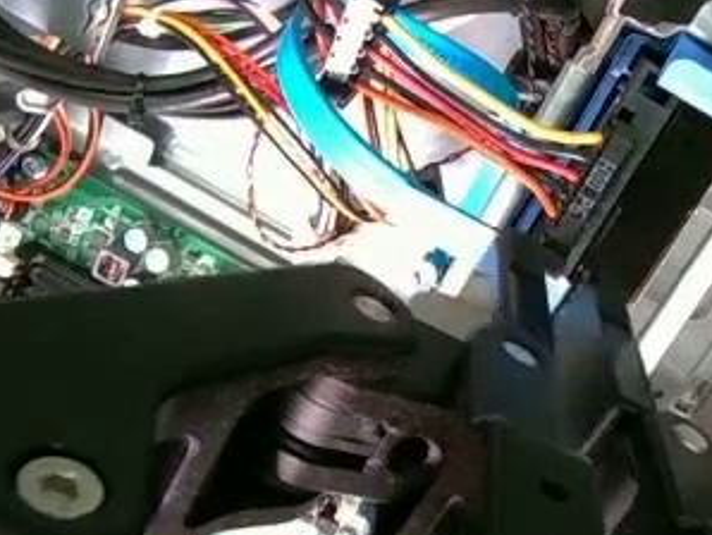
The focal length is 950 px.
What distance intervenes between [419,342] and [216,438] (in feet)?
0.097

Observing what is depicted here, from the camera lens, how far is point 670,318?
172 millimetres

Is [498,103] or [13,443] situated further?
[498,103]

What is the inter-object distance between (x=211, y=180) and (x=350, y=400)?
0.247m

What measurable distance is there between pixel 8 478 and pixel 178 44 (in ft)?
0.904

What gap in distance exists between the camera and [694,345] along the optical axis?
0.325m

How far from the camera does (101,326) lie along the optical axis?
9.0cm

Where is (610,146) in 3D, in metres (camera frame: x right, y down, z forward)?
(0.044, -0.021, 0.161)

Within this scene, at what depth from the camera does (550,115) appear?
176 millimetres

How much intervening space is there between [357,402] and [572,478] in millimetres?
27

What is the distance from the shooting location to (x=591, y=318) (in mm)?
146

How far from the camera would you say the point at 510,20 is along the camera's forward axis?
0.313m

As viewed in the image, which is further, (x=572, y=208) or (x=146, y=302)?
(x=572, y=208)

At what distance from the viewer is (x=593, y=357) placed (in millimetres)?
137

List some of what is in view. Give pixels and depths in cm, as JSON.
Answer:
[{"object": "disk", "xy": [643, 163], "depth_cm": 16.9}]

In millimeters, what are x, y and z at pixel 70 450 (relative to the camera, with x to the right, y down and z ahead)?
(-22, 14, 74)

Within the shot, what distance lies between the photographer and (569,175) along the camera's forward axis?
0.166m

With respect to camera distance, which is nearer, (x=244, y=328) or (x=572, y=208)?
(x=244, y=328)
